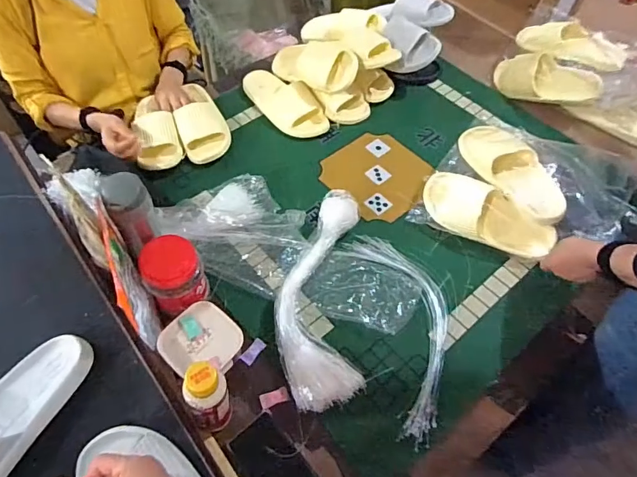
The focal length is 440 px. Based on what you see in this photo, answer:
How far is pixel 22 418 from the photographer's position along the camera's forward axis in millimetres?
526

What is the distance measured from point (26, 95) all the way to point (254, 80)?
1.703 ft

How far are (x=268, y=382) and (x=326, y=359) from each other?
4.18 inches

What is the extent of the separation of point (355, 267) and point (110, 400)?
45.4cm

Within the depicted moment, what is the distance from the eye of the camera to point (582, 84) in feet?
3.359

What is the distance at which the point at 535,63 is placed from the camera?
1070 millimetres

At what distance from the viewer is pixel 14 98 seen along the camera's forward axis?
3.205 ft

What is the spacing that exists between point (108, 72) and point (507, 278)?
3.203 feet

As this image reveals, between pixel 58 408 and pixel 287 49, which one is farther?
pixel 287 49

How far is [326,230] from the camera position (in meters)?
0.815

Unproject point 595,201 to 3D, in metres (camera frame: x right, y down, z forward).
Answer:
(0.504, -0.068, 0.826)

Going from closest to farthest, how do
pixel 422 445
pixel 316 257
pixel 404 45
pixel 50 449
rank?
pixel 50 449 → pixel 422 445 → pixel 316 257 → pixel 404 45

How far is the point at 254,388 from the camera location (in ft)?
2.321

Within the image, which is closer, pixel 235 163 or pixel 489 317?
pixel 489 317

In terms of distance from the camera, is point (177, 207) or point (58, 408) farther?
point (177, 207)

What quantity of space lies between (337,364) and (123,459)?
339 mm

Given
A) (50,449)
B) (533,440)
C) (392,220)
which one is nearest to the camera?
(50,449)

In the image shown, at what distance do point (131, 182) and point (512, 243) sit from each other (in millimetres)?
677

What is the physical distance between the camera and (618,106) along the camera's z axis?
1084mm

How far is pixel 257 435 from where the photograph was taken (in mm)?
655

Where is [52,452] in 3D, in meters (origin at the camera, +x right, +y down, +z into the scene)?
(-0.321, 0.259, 0.519)

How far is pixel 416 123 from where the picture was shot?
3.457ft

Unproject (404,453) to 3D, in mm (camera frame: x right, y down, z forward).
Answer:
(124, 315, 649)
